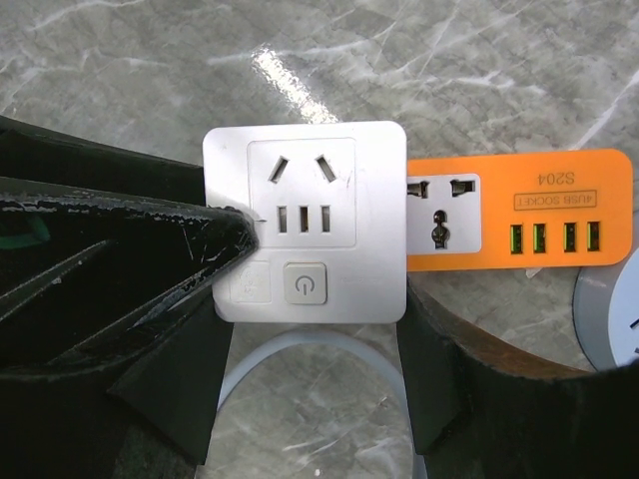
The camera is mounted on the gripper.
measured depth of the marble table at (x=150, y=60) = 0.207 metres
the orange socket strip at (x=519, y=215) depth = 0.165 metres
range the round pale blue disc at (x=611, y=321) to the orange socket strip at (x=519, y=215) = 0.061 metres
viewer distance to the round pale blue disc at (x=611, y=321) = 0.166 metres
